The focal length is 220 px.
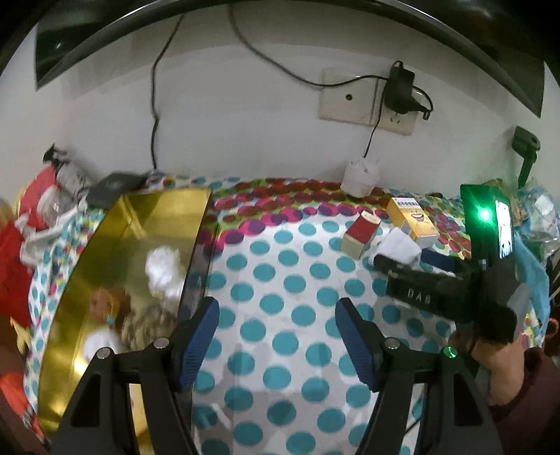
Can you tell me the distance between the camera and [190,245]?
10.22 inches

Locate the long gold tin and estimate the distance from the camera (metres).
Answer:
(116, 252), 0.243 metres

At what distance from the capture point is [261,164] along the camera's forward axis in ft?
1.188

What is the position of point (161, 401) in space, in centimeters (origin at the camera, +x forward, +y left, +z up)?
(4.4, 3.4, -4.8)

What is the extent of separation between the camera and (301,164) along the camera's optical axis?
360mm

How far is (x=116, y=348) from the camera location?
119 millimetres

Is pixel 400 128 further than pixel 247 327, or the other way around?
pixel 400 128

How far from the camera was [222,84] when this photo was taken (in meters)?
0.259

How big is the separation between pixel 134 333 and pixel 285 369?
0.131m

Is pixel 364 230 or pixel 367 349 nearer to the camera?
pixel 367 349

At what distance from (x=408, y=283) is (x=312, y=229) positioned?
0.161 metres

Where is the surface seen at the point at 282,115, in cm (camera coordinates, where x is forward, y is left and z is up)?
(29.8, -1.0, 19.8)

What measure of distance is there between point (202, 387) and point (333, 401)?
0.115 m

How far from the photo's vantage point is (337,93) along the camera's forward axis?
0.853 ft

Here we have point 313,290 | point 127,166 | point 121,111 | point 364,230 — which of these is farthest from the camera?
point 127,166

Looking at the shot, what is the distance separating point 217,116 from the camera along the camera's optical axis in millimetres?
300

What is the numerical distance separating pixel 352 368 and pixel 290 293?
101 millimetres

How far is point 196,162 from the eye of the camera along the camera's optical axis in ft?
1.184
